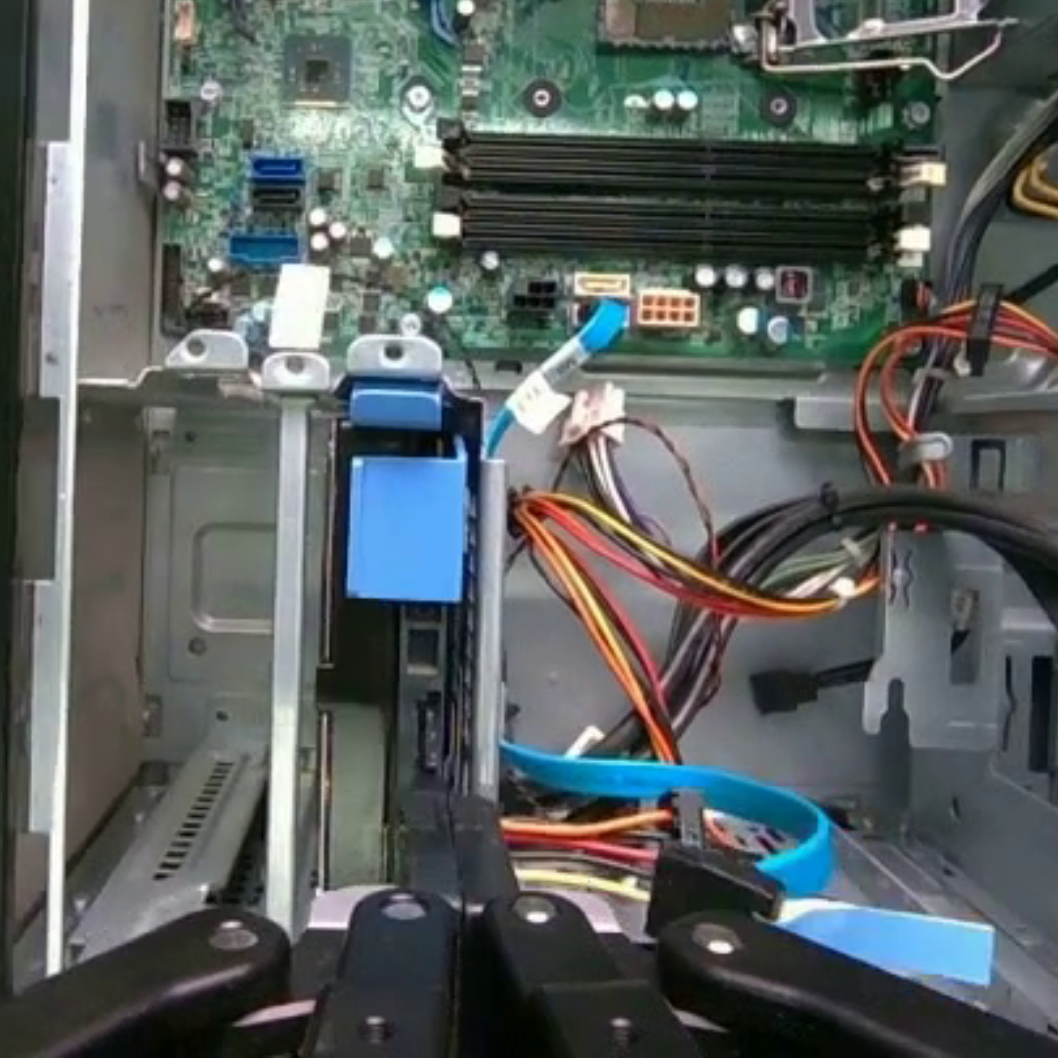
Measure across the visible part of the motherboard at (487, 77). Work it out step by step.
Physical size ~ 24.2 cm
Opposite edges: (164, 72), (937, 86)
Size in pixels = sqrt((937 - 164)**2 + (86 - 72)**2) = 773 px
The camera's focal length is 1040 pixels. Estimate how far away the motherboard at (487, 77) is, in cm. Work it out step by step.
Depth = focal length * physical size / size in pixels = 1040 * 24.2 / 773 = 32.6 cm
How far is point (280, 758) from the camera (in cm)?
19.1
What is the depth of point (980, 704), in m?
0.280
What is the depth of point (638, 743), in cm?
27.1
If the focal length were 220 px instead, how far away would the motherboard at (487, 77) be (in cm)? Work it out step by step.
Depth = focal length * physical size / size in pixels = 220 * 24.2 / 773 = 6.9 cm
